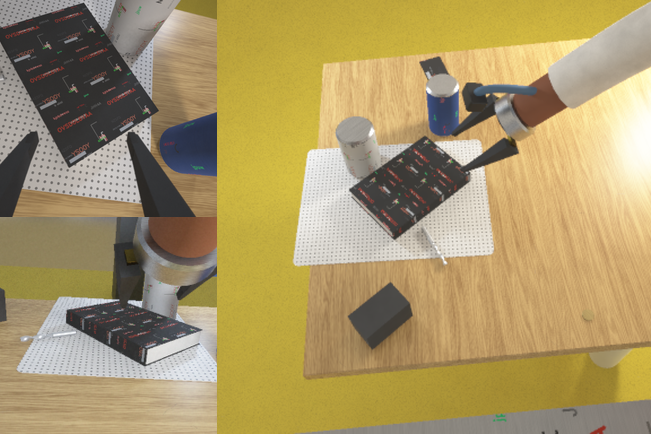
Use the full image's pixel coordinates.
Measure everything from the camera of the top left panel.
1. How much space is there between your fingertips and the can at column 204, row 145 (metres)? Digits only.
0.118
